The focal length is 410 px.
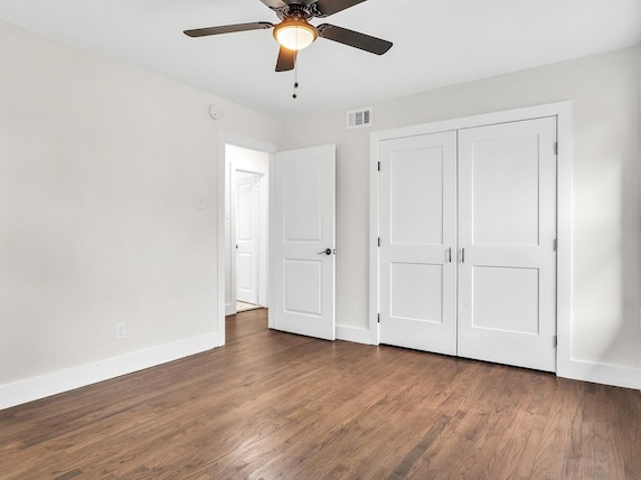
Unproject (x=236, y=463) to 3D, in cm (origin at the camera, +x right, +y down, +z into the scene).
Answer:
(-41, 109, 196)

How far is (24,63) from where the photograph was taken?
107 inches

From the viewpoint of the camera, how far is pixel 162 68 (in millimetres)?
3437

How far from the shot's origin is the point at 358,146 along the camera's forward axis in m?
4.36

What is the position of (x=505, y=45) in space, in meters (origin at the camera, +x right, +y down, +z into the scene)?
(1.34, -1.42, 3.06)

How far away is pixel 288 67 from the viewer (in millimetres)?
2649

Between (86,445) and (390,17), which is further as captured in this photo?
(390,17)

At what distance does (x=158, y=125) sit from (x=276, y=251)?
1.91 metres

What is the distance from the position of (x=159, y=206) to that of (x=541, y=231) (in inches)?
127

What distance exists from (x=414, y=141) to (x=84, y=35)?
2833mm

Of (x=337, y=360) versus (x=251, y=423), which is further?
(x=337, y=360)

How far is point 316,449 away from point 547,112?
10.0 feet

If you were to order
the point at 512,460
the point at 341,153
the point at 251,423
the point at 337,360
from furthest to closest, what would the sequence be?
the point at 341,153
the point at 337,360
the point at 251,423
the point at 512,460

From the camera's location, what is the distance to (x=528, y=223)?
3427 millimetres

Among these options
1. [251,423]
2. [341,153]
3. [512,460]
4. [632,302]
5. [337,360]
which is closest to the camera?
[512,460]

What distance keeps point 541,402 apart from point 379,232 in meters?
2.04

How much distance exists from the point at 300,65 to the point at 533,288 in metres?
2.64

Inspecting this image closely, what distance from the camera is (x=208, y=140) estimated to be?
4024mm

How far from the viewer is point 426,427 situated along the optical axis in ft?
7.79

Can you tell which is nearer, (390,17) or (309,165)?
(390,17)

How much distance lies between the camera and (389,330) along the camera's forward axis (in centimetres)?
414

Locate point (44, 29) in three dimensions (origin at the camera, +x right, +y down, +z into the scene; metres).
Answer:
(-1.87, -1.42, 2.75)

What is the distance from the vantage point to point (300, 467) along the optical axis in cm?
194
